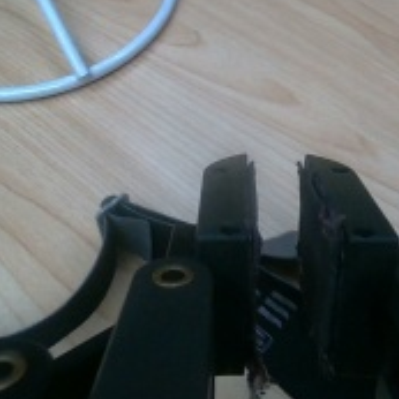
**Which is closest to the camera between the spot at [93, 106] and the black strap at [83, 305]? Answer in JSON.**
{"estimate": "black strap at [83, 305]"}

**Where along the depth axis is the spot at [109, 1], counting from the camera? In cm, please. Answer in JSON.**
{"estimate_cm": 22.8}

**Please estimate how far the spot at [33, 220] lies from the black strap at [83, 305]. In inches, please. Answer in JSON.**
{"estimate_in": 1.5}

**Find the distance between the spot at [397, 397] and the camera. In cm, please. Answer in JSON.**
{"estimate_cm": 7.0}

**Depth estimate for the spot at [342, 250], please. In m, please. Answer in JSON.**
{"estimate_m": 0.075}

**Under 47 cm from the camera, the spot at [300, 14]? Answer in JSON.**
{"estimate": true}

